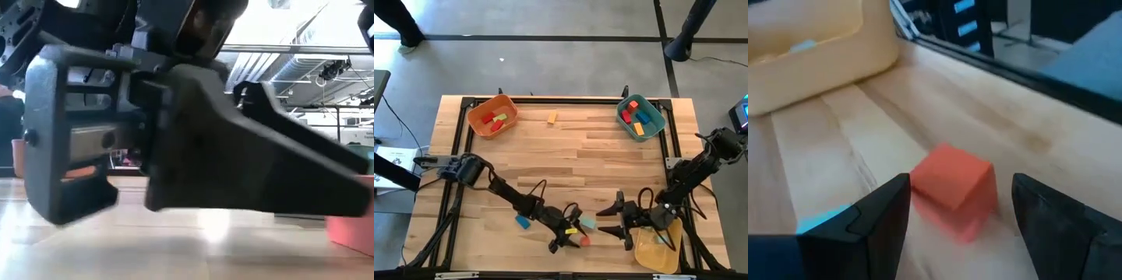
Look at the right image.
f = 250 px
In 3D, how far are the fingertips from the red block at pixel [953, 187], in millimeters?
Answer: 8 millimeters
